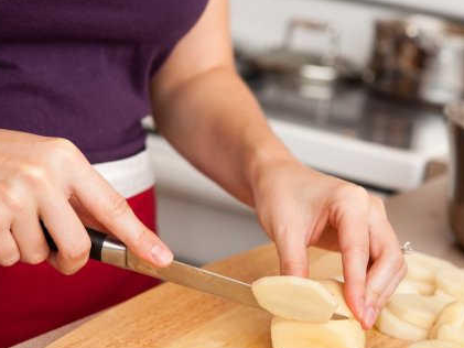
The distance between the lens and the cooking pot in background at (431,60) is 6.8 feet.
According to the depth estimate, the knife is 3.9 feet from the camera.
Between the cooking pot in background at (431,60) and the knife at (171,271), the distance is 3.2 feet.
